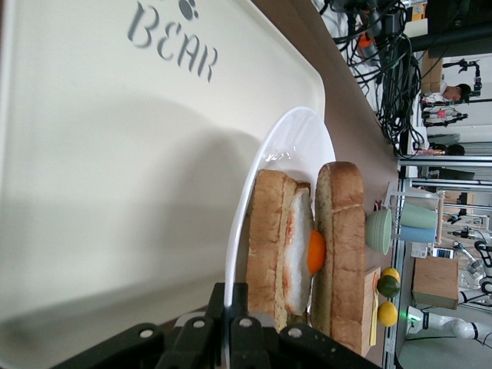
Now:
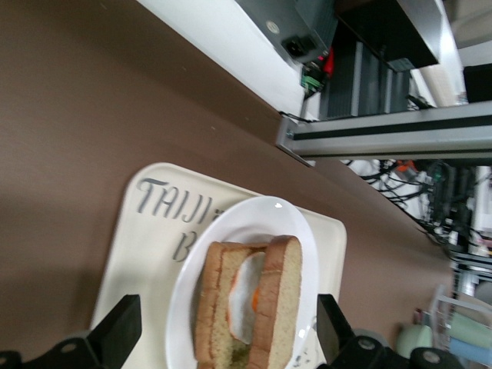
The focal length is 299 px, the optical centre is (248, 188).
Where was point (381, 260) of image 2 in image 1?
[351, 141]
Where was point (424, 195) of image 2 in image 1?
[381, 84]
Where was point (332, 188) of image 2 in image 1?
[308, 37]
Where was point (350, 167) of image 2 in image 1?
[322, 20]
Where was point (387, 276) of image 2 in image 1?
[355, 161]
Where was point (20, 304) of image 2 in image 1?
out of view
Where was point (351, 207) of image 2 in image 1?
[326, 71]
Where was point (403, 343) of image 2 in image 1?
[369, 228]
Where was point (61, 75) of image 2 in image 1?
out of view
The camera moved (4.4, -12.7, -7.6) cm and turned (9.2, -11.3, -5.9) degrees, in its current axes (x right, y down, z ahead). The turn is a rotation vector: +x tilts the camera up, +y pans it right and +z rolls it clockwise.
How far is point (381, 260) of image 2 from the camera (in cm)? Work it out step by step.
In image 1: (351, 141)
Lens distortion: small
With the camera's turn undone = (351, 141) rotated by (-9.2, 11.3, 5.9) degrees = (424, 202)
Parallax in y = 202 − 260 = -58 px
Pixels from centre = 202 − 188 = 14 px
Depth = (focal length × move down − pixels from centre × move ahead) / parallax = (299 × (-12.7) − 14 × (-7.6)) / (-58) = (-3797.3 − (-106.4)) / (-58) = -3690.9 / (-58) = 63.6 cm
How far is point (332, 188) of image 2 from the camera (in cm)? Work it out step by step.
In image 1: (308, 37)
Lens distortion: small
With the camera's turn undone = (308, 37) rotated by (-9.2, 11.3, 5.9) degrees = (380, 96)
Parallax in y = 96 − 188 = -92 px
Pixels from centre = 96 − 188 = -92 px
Depth = (focal length × move down − pixels from centre × move ahead) / parallax = (299 × (-12.7) − (-92) × (-7.6)) / (-92) = (-3797.3 − 699.2) / (-92) = -4496.5 / (-92) = 48.9 cm
